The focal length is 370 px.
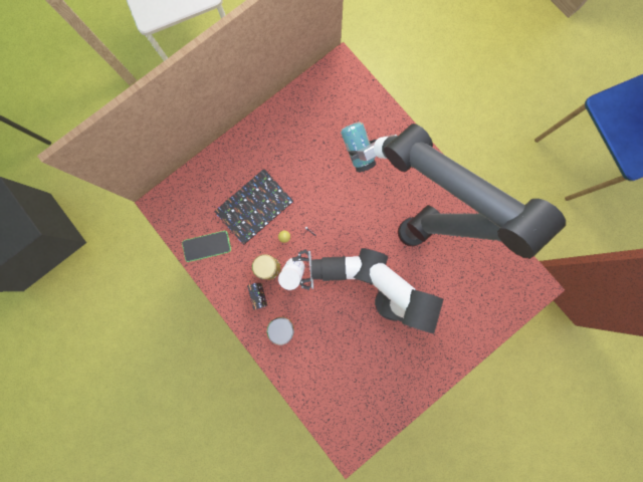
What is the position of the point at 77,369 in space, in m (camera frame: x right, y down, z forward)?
(-1.352, 0.711, 2.081)

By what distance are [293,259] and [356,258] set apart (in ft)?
0.602

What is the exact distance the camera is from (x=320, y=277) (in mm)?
1097

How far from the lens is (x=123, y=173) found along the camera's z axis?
1.137 meters

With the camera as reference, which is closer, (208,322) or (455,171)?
(455,171)

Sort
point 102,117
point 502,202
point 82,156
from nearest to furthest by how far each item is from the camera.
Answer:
point 502,202
point 102,117
point 82,156

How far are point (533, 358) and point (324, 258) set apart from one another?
160.4 centimetres

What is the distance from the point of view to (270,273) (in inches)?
44.22

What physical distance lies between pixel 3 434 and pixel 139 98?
86.83 inches

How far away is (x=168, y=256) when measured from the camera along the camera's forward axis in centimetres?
214.8

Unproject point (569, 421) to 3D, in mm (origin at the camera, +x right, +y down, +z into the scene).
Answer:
(1324, 964, 2005)

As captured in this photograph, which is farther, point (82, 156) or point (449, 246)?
point (449, 246)

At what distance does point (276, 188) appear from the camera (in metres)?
1.256

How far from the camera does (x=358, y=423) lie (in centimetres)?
117.3

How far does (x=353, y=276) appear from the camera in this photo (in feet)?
3.563

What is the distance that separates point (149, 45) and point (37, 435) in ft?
7.636

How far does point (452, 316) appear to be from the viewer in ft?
3.959
